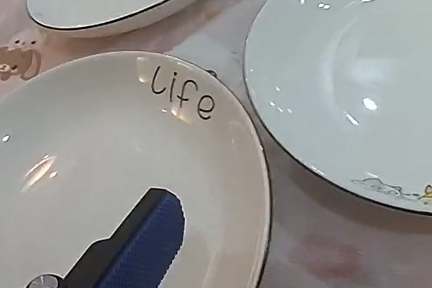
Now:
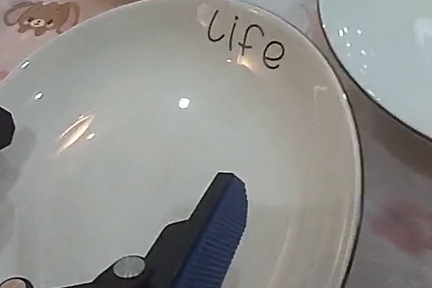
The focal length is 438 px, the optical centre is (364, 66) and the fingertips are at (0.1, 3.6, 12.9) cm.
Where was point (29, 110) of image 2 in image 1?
out of view
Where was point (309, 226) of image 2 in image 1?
[230, 253]
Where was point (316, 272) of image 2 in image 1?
out of view
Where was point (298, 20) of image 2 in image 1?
[230, 76]
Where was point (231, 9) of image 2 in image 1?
[171, 65]
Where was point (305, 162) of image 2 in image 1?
[228, 201]
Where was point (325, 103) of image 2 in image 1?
[245, 152]
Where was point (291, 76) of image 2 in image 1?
[220, 127]
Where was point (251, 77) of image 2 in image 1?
[187, 126]
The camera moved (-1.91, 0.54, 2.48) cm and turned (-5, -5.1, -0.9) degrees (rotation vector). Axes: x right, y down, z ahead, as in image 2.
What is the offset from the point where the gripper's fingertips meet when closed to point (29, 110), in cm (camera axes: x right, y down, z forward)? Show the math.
Same point in image 1: out of view, so can't triangulate
Depth ≈ 17.1 cm
Right of the camera ≈ -16.8 cm
Down from the camera ≈ 2.2 cm
From the fingertips = (right, down, depth) − fingertips = (-16.8, 2.2, 17.1) − (0.1, 3.6, 12.9) = (-16.9, -1.4, 4.2) cm
Between the fingers? no
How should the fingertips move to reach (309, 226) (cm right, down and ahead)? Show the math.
Same point in image 1: (230, 253)
Lens distortion: too large to triangulate
Depth ≈ 13.3 cm
Right of the camera ≈ -1.8 cm
Down from the camera ≈ 5.1 cm
From the fingertips = (right, down, depth) − fingertips = (-1.8, 5.1, 13.3) − (0.1, 3.6, 12.9) = (-1.9, 1.5, 0.4) cm
Between the fingers? maybe
